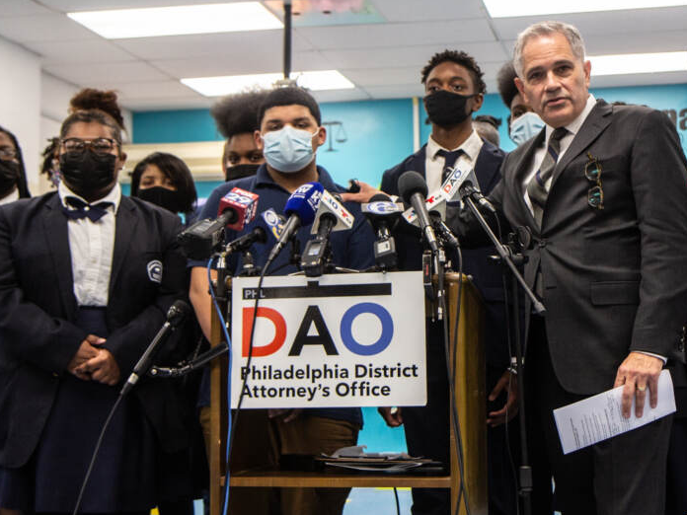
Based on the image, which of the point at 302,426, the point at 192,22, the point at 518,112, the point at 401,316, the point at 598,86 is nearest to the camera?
the point at 401,316

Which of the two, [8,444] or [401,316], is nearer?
[401,316]

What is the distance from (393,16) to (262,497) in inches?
207

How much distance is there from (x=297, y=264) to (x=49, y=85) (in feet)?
24.2

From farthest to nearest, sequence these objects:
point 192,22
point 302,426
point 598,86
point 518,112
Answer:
point 598,86, point 192,22, point 518,112, point 302,426

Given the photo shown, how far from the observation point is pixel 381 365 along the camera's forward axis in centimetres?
200

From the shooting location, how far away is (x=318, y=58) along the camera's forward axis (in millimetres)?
8205

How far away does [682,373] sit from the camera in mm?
2364

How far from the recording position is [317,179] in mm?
2935

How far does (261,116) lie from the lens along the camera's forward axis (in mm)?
2998

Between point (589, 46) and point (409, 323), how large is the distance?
633 cm

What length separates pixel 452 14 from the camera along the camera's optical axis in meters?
6.95

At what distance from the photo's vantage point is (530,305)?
88.0 inches

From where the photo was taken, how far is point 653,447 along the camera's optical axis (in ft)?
6.94

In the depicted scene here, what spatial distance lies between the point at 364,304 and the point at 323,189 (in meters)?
0.27

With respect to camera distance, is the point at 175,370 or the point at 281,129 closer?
the point at 175,370

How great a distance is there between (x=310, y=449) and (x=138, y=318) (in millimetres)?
655

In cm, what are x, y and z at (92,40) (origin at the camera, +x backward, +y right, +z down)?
(-768, -203, -176)

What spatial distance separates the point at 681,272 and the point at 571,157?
0.38m

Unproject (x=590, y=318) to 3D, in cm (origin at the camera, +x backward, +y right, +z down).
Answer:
(-215, 58, 14)

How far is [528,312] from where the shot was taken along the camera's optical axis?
7.28ft

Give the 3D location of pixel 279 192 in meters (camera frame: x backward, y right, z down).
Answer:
(-2.85, -0.19, -0.20)
